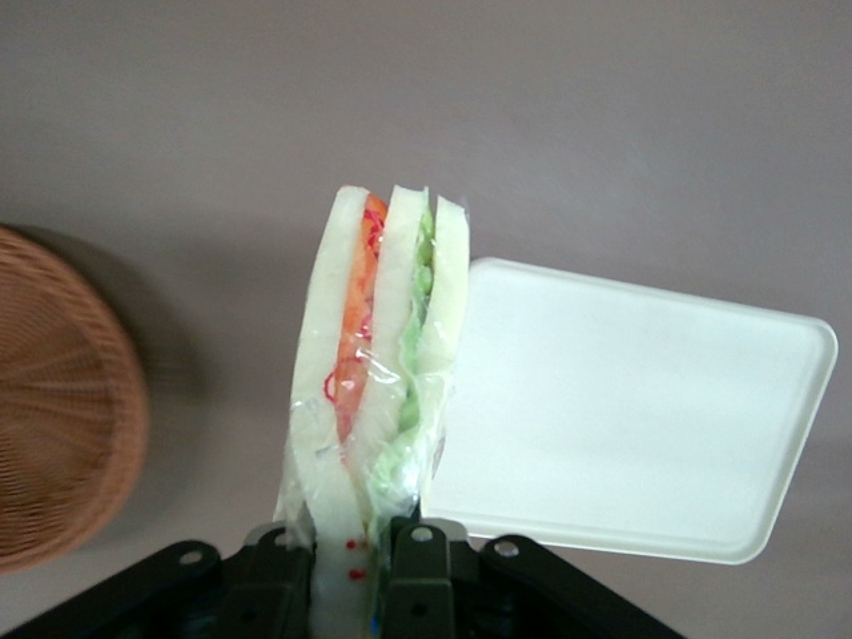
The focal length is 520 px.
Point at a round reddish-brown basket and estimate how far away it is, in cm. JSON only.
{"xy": [72, 382], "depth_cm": 42.4}
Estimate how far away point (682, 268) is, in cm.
46.0
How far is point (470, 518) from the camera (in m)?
0.497
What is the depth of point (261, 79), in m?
0.399
